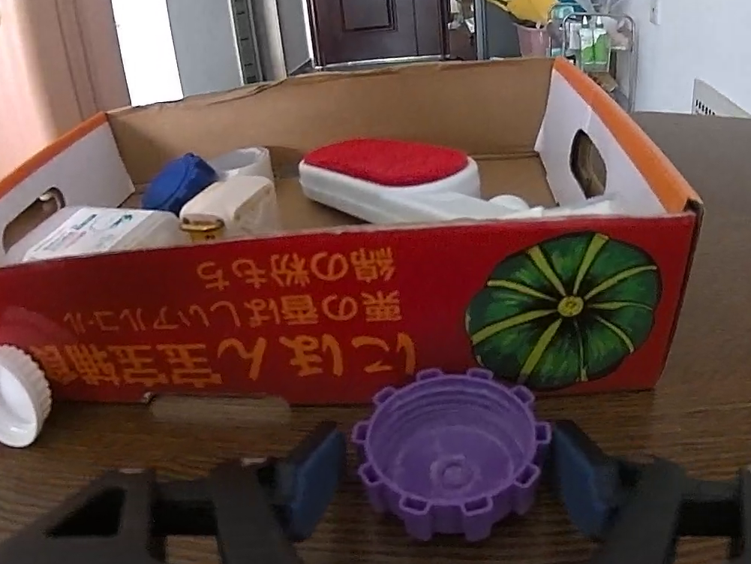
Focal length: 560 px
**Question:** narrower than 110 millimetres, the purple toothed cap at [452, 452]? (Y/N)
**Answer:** Y

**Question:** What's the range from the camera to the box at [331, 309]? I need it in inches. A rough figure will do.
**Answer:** roughly 6 inches

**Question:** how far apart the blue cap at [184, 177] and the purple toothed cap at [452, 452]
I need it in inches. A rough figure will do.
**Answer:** roughly 10 inches

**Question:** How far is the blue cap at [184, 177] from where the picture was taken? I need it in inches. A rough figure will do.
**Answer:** roughly 12 inches

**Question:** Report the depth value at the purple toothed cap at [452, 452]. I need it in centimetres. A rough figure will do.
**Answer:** roughly 14 centimetres

